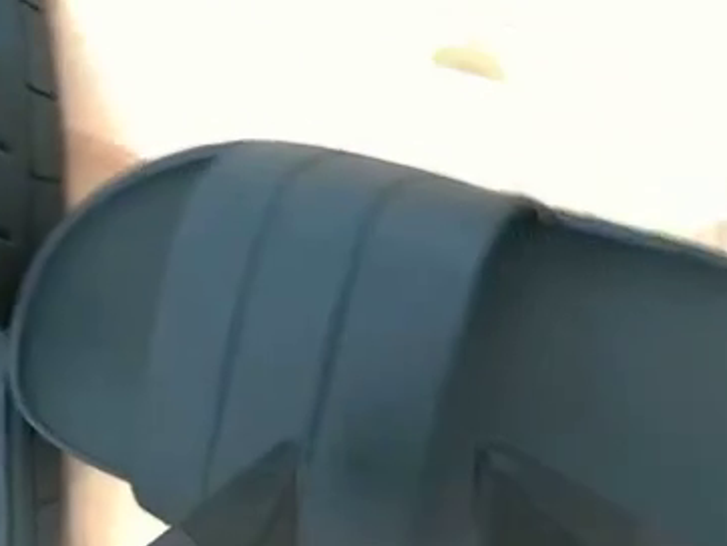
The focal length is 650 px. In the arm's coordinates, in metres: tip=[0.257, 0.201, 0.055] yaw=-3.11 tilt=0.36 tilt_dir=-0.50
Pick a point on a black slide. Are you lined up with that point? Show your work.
Black slide: at (360, 386)
Where the gripper would land: (407, 444)
Error right in the image ≈ -0.009 m
Error up in the image ≈ 0.010 m
Image right, in the arm's axes = (cos(yaw), sin(yaw)) = (cos(-3.11), sin(-3.11)) = (-1.000, -0.032)
Image up, in the arm's axes = (-sin(yaw), cos(yaw)) = (0.032, -1.000)
Move = error right × image right + error up × image up = -0.009 × (-1.000, -0.032) + 0.010 × (0.032, -1.000) = (0.009, -0.010) m
New position = tip + move = (0.257, 0.201) + (0.009, -0.010) = (0.266, 0.191) m
Length of the move = √(0.009² + (-0.010)²) = 0.013 m
Lined up (within 0.02 m)? 0.013 < 0.02, so yes
